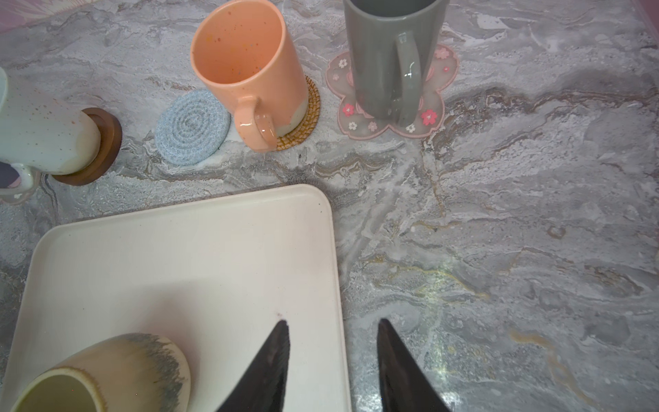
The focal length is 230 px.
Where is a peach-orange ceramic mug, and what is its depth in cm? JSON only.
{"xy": [243, 56], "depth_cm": 24.7}
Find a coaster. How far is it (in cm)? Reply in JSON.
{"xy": [362, 127], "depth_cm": 26.9}
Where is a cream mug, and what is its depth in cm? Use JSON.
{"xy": [65, 130], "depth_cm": 27.6}
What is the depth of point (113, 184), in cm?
31.3
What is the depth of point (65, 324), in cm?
27.0
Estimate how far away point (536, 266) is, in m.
0.207
